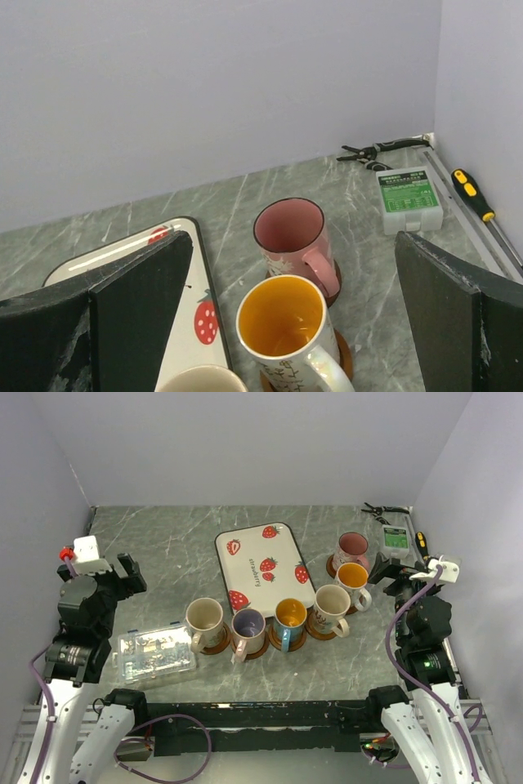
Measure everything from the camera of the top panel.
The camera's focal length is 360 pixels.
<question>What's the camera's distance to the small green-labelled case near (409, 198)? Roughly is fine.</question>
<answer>It's roughly 529mm from the lens.</answer>
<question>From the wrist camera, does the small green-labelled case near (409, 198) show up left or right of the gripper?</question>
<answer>The answer is right.</answer>
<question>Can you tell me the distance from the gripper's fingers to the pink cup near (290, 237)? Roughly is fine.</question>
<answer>The gap is 312mm.</answer>
